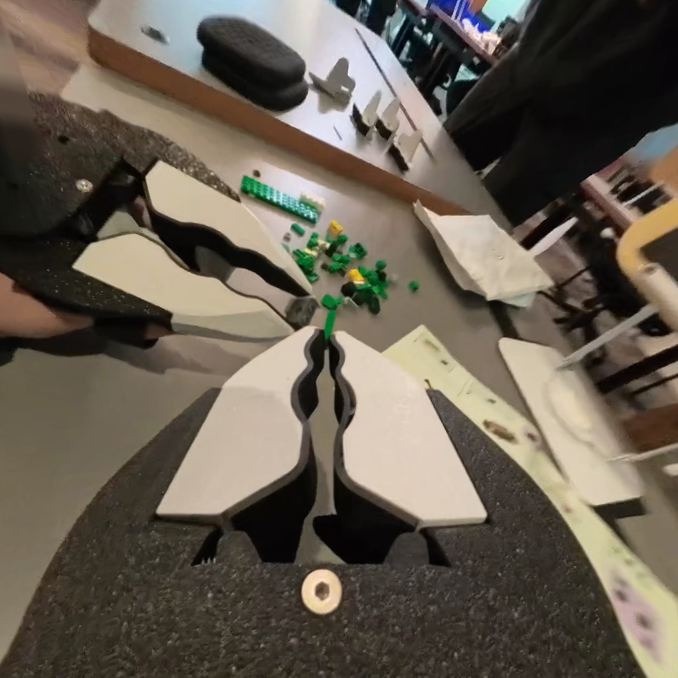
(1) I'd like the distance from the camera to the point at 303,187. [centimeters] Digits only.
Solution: 47.1
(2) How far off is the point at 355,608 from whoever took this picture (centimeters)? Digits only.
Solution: 4.6
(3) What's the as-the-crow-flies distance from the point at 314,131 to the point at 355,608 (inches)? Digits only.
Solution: 23.1
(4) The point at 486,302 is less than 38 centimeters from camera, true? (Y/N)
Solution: N
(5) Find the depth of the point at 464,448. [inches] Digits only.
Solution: 3.0
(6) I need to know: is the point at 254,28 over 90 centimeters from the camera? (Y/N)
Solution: N
